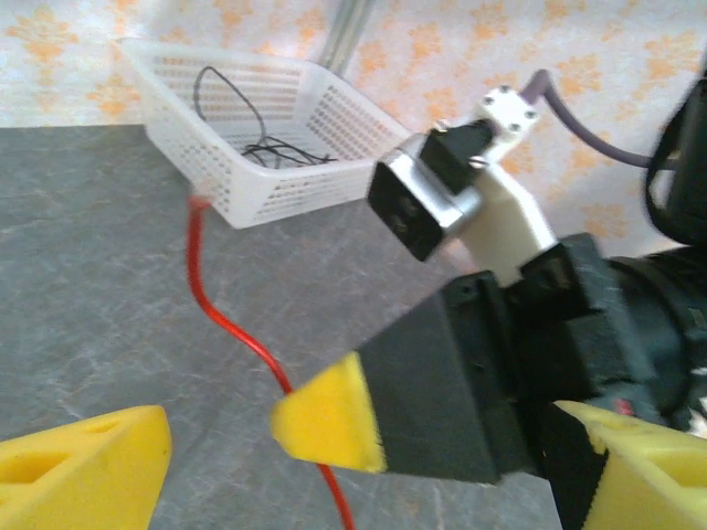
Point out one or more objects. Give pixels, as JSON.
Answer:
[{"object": "red cable", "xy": [227, 326]}]

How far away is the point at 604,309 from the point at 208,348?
0.315 metres

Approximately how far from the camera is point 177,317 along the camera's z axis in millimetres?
372

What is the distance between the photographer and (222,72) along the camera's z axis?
23.04 inches

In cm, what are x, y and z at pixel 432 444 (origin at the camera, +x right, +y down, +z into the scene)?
(2.3, 5.0, 12.1)

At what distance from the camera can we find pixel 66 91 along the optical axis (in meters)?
0.471

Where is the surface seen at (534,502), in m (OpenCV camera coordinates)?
(0.168, 0.214, 0.389)

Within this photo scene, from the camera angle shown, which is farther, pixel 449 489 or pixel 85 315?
pixel 449 489

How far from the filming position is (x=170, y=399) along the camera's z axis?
31.8 centimetres

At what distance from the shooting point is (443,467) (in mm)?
119

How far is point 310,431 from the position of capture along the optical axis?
134 millimetres

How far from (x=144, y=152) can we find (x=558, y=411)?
0.544m

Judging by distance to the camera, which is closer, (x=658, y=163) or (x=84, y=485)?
(x=84, y=485)

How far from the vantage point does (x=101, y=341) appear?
1.070 feet

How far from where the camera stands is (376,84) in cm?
70.9

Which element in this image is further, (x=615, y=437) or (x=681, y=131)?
(x=681, y=131)

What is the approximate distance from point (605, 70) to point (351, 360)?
1.851ft

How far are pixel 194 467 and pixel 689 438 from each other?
292 millimetres
